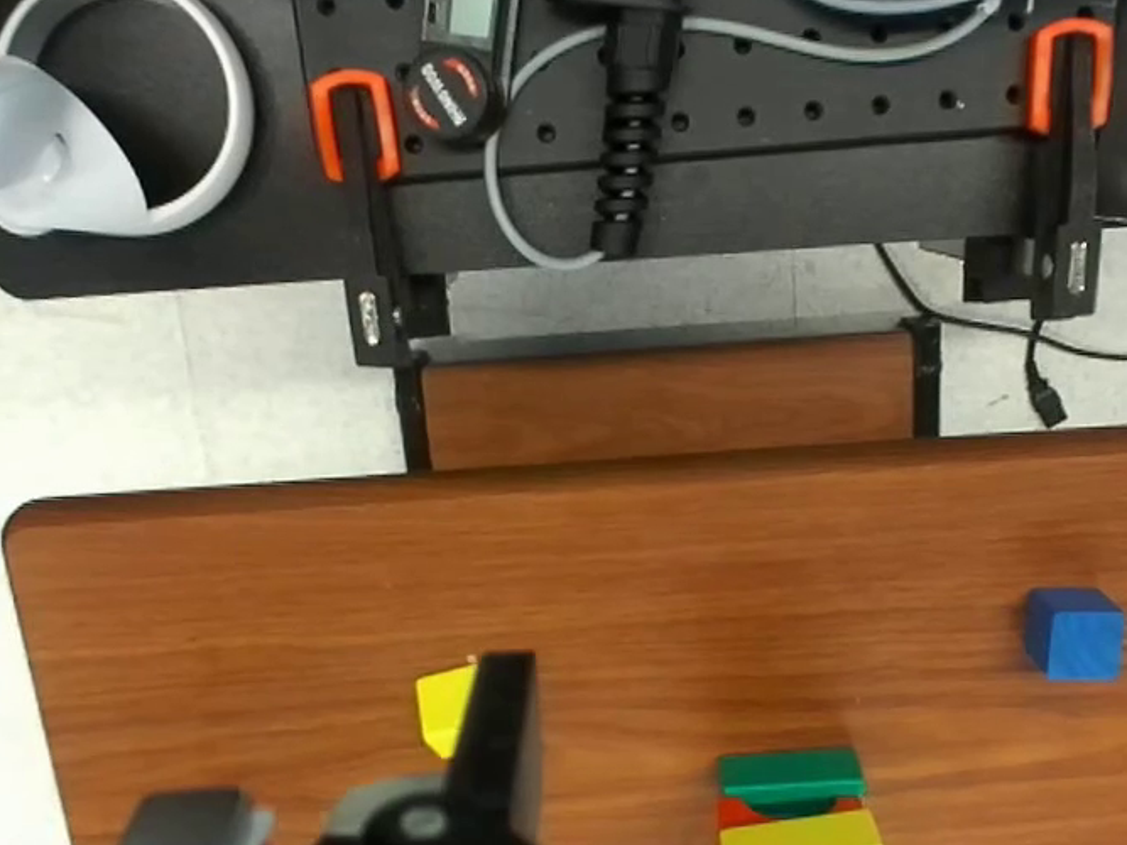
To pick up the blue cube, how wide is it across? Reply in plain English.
Somewhere near 0.039 metres.
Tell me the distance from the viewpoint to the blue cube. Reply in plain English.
Maybe 0.498 metres.
